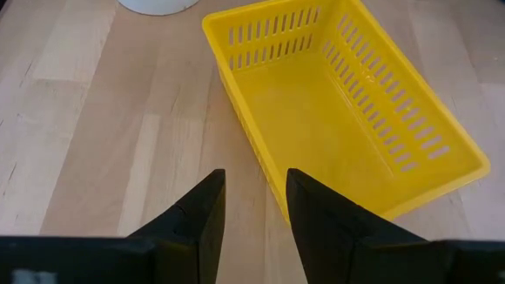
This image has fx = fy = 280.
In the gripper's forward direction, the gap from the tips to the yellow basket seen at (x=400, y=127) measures 8cm.
